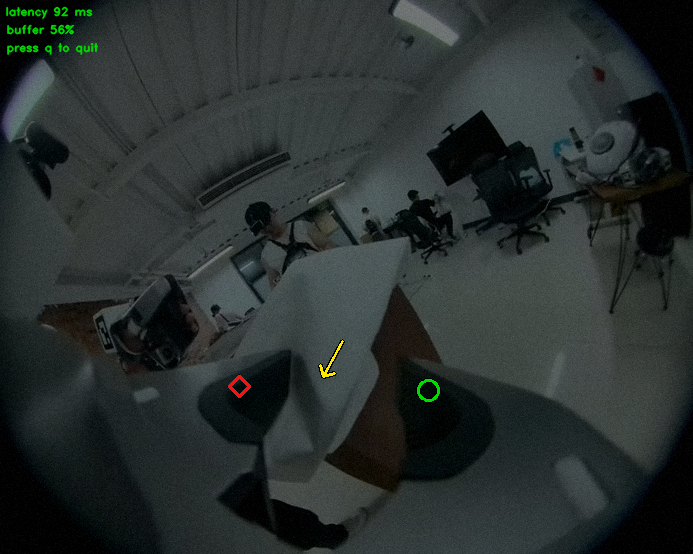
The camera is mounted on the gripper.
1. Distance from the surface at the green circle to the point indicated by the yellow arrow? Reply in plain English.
Estimated: 42 mm.
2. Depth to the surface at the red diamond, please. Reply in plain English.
38 mm from the camera.
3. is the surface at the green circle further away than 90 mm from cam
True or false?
False
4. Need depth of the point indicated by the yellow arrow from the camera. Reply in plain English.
It's roughly 62 mm from the lens.
